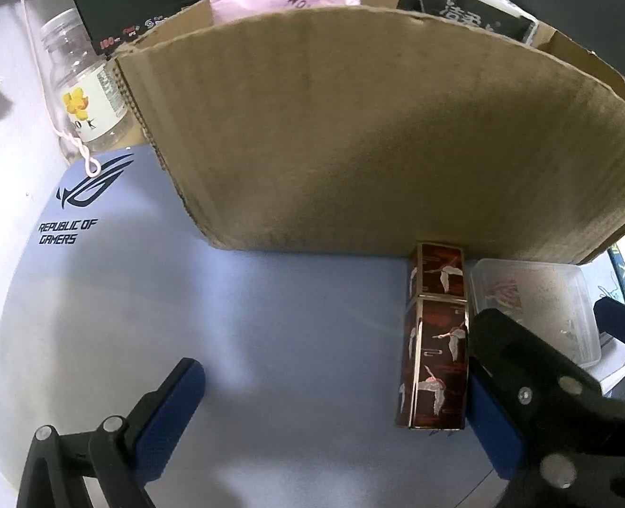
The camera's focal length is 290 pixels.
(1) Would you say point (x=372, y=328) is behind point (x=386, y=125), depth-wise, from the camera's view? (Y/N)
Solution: Y
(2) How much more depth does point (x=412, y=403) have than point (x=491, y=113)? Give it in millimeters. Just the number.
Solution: 26
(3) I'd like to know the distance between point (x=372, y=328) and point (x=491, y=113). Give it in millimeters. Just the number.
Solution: 92
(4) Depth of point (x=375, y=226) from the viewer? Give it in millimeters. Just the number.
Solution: 107
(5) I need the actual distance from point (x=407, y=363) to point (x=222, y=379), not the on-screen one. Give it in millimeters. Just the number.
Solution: 75
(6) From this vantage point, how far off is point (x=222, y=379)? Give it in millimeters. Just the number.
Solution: 110
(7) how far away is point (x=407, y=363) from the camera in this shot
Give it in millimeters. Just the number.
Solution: 98
